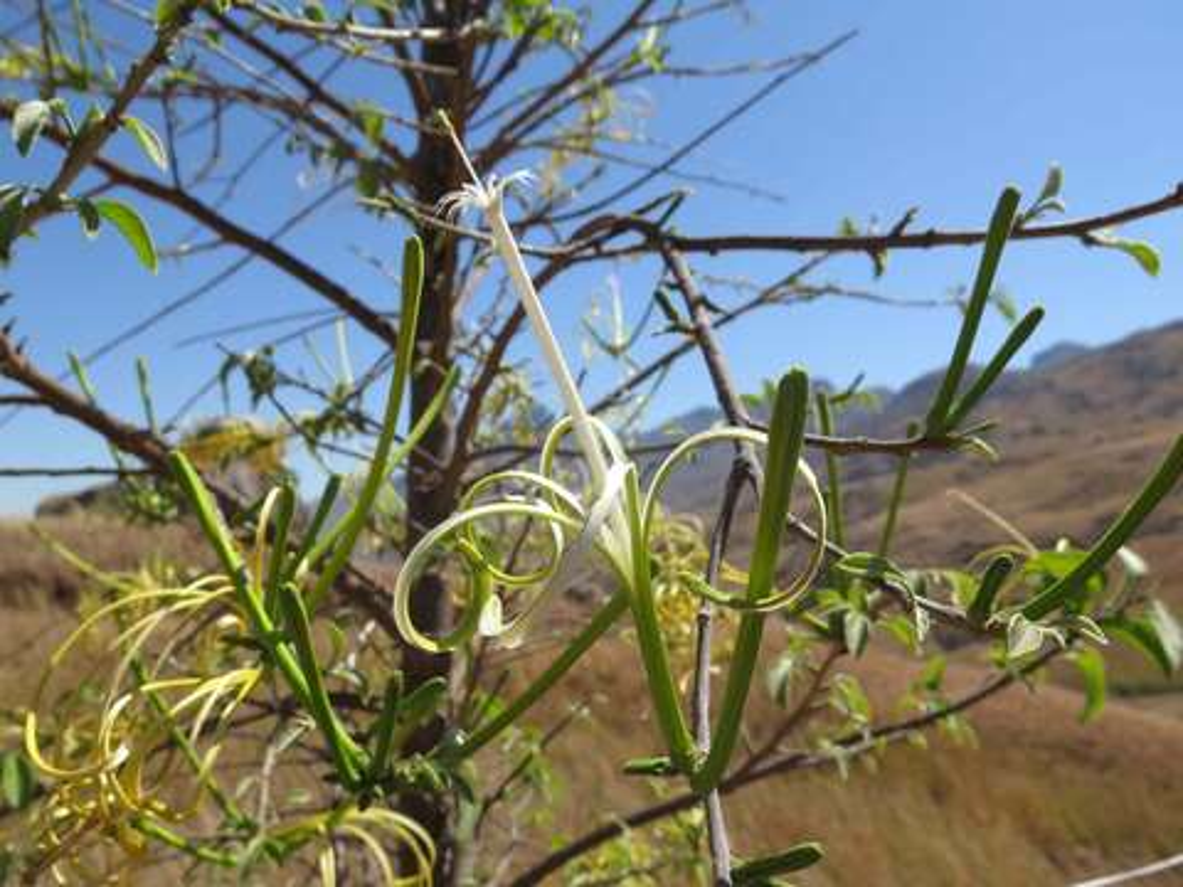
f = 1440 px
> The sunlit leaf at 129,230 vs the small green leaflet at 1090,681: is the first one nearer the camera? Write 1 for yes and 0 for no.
1
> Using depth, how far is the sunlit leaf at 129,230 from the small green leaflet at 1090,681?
My estimate is 31.1 cm.
